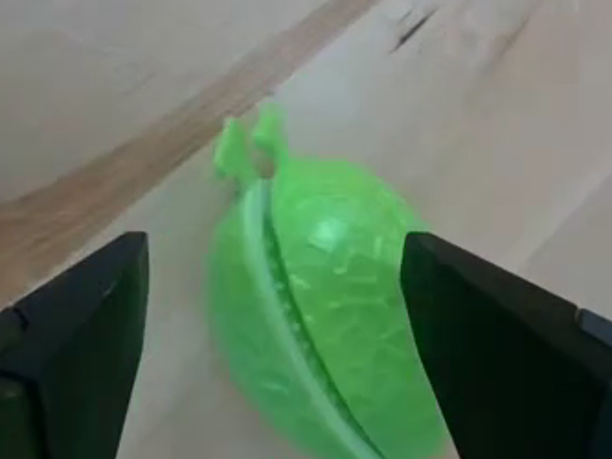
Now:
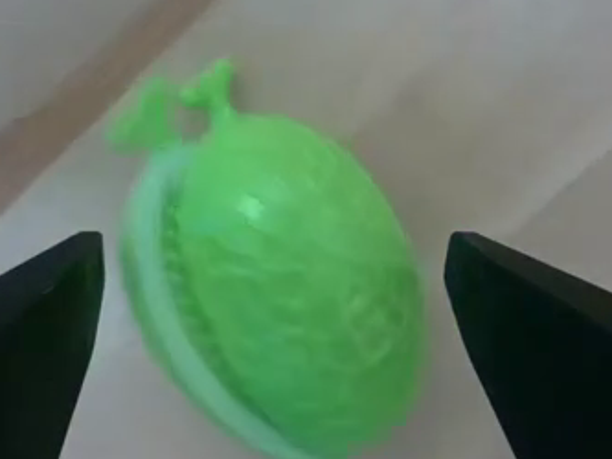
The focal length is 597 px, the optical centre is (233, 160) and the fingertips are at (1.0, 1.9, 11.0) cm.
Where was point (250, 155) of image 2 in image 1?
[325, 188]
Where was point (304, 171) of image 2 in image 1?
[367, 203]
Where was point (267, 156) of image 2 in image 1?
[339, 190]
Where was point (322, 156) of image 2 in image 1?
[380, 192]
